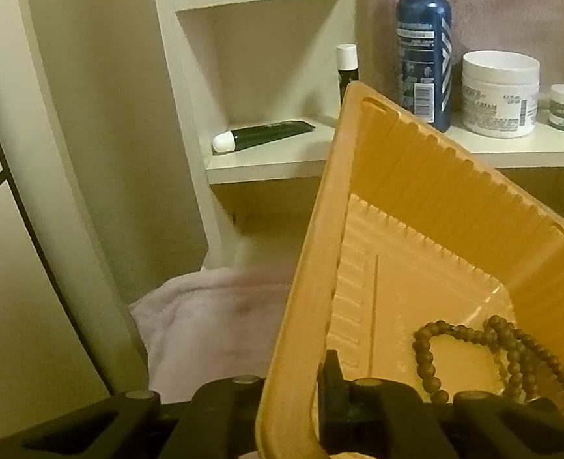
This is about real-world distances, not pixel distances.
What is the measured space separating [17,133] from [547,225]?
17.75 inches

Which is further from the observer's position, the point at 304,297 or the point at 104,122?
the point at 104,122

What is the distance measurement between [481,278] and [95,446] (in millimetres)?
305

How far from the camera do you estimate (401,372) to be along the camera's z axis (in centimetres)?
21.5

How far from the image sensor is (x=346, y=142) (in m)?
0.21

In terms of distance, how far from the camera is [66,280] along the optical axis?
489 millimetres

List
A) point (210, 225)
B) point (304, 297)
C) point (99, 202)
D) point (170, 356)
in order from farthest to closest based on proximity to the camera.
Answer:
point (99, 202), point (210, 225), point (170, 356), point (304, 297)

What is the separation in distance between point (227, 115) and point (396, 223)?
192 mm

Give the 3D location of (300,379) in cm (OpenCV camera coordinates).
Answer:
(0.4, 3.5, 10.9)

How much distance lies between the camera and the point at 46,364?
1.512ft

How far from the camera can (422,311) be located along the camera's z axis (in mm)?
260

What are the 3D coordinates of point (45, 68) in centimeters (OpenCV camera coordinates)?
(-22.5, -15.2, 40.4)

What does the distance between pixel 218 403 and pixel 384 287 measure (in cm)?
17.9

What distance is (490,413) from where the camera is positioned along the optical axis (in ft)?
0.26

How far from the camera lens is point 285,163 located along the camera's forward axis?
1.140 ft

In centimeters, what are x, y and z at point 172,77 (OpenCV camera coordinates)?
(-7.5, -10.3, 31.4)

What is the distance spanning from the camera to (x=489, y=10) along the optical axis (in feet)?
1.09

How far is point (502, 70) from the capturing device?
0.31 meters

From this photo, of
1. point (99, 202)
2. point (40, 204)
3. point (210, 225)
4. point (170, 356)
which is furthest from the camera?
point (99, 202)

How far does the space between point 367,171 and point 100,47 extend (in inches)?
11.03

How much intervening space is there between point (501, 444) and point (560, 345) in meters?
0.25

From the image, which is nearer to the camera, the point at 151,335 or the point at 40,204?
the point at 151,335

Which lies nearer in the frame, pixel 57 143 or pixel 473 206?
pixel 473 206
